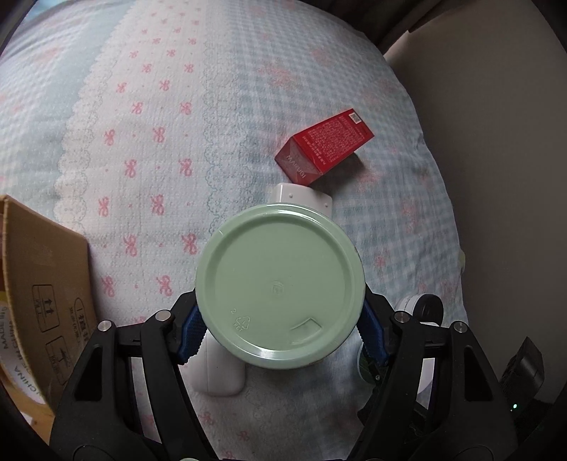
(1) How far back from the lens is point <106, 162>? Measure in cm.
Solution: Around 13.8 centimetres.
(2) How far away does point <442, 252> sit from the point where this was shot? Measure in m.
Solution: It's 0.301 metres away.
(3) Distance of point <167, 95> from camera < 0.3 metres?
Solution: Yes.
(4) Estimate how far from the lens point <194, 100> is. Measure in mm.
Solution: About 185 millimetres from the camera.
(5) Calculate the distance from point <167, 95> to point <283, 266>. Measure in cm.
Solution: My estimate is 20.9 centimetres.
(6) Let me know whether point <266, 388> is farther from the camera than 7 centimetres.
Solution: Yes.
